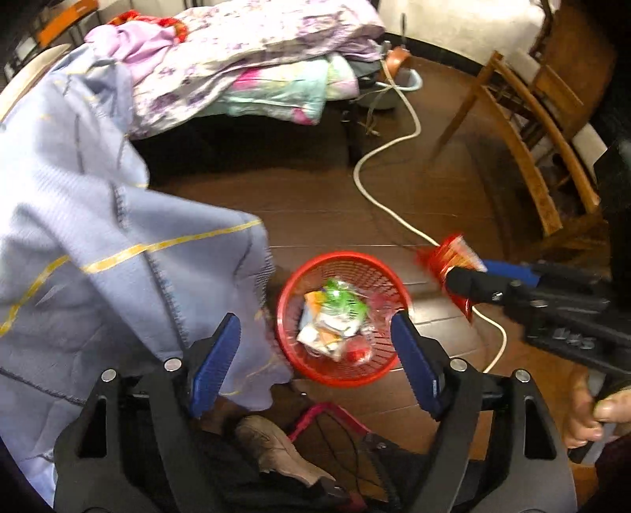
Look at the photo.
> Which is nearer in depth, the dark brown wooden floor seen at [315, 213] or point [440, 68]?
the dark brown wooden floor seen at [315, 213]
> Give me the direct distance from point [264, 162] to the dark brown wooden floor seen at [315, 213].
0.217 m
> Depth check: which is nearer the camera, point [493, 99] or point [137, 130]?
point [137, 130]
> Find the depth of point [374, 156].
0.685 m
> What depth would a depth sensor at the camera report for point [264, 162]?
0.645 m
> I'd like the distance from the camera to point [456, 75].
1.057 m
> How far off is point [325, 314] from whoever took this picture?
0.427 m
